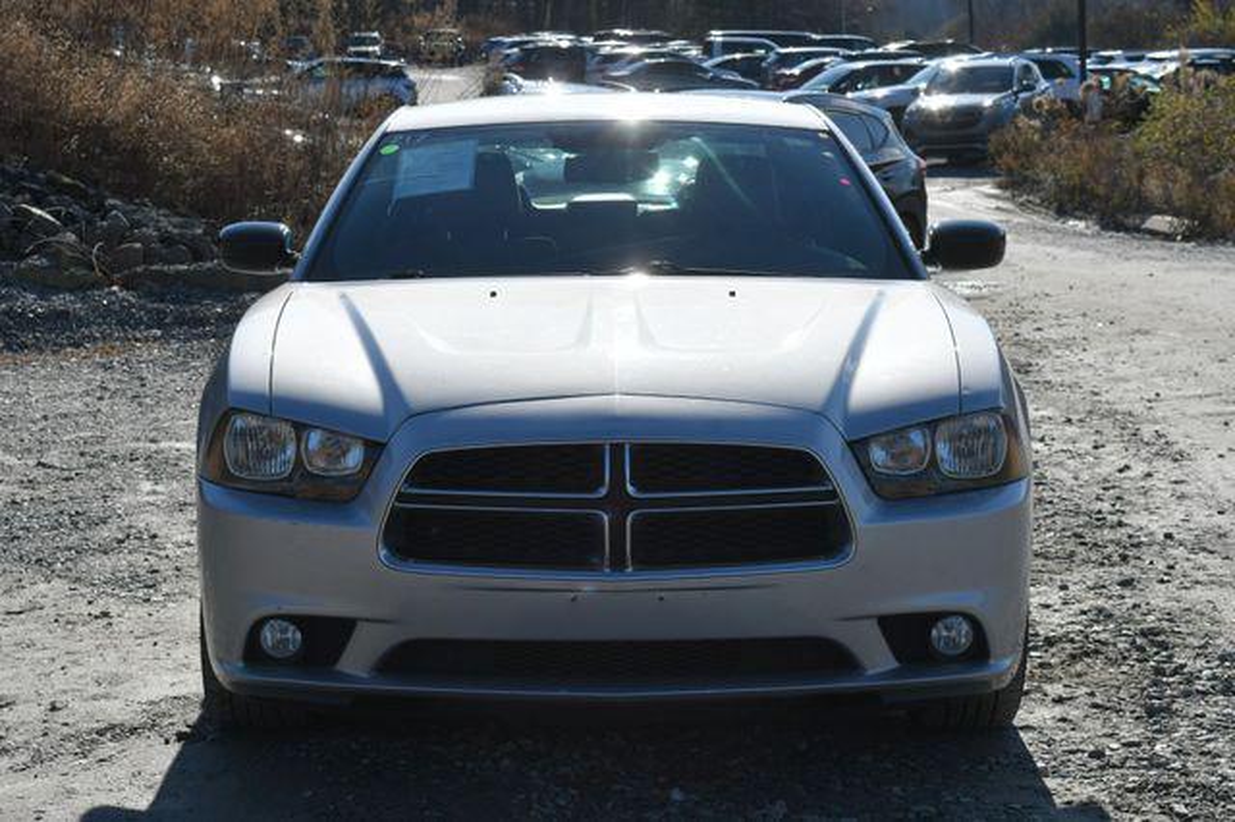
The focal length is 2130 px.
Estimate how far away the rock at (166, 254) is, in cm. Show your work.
Endpoints: (146, 254), (192, 254)
Real span ≈ 31.6 cm
Span in pixels = 192 - 146 = 46 px
Depth = focal length * real span / span in pixels = 2130 * 31.6 / 46 = 1463.2 cm
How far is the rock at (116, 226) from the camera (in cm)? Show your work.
Endpoints: (113, 209), (113, 247)
Real span ≈ 26.4 cm
Span in pixels = 247 - 209 = 38 px
Depth = focal length * real span / span in pixels = 2130 * 26.4 / 38 = 1479.8 cm
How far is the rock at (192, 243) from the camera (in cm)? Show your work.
Endpoints: (171, 239), (215, 239)
Real span ≈ 31.3 cm
Span in pixels = 215 - 171 = 44 px
Depth = focal length * real span / span in pixels = 2130 * 31.3 / 44 = 1515.2 cm
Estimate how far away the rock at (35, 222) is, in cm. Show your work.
Endpoints: (15, 206), (59, 235)
Real span ≈ 36.1 cm
Span in pixels = sqrt((59 - 15)^2 + (235 - 206)^2) = 53 px
Depth = focal length * real span / span in pixels = 2130 * 36.1 / 53 = 1450.8 cm
